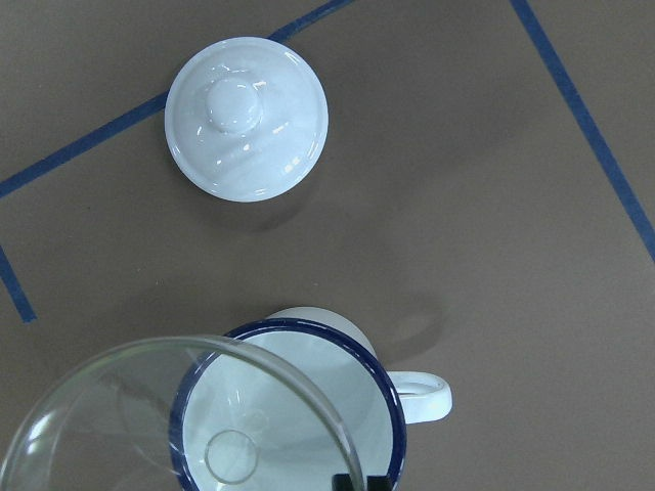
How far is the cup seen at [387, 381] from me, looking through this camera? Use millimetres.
Roughly 222 millimetres from the viewpoint.
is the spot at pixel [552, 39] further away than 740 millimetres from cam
No
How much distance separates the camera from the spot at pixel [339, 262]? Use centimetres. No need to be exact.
Estimated at 32 centimetres.
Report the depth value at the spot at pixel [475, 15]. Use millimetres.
I'd say 313 millimetres.
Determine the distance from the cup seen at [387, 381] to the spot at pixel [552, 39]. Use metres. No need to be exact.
It's about 0.25 metres.
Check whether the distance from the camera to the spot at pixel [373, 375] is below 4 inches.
No
